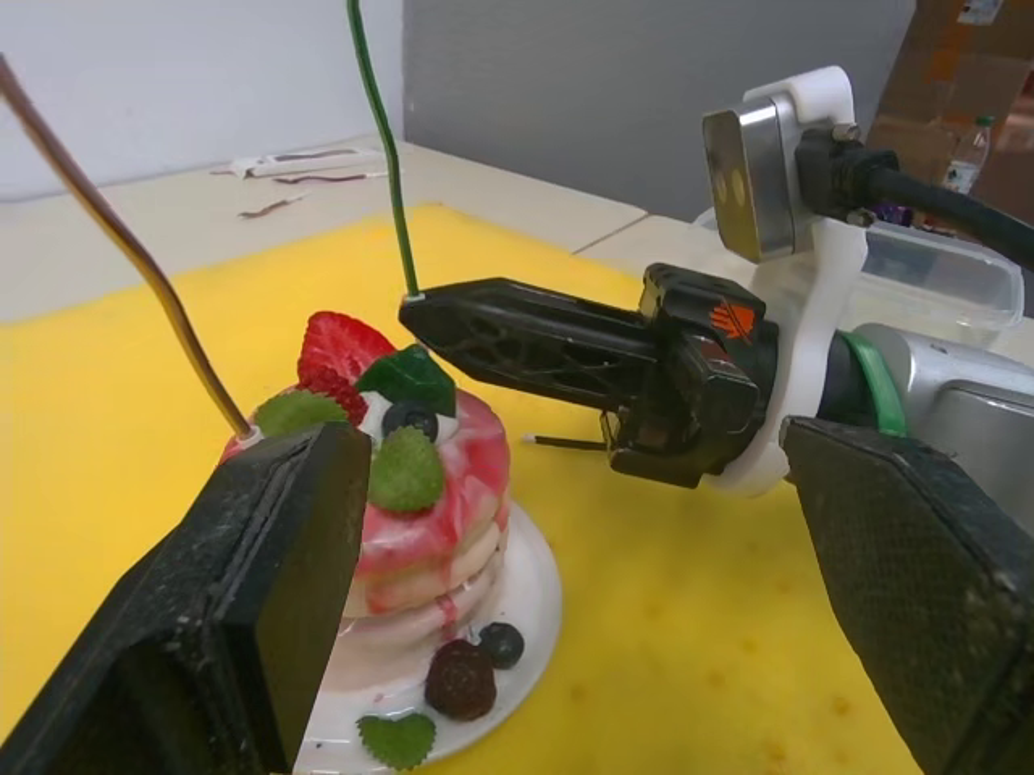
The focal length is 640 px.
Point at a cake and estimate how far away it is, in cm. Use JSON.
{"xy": [437, 515], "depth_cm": 15.5}
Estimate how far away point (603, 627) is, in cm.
21.0
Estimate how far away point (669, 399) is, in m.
0.17
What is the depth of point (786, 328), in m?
0.17
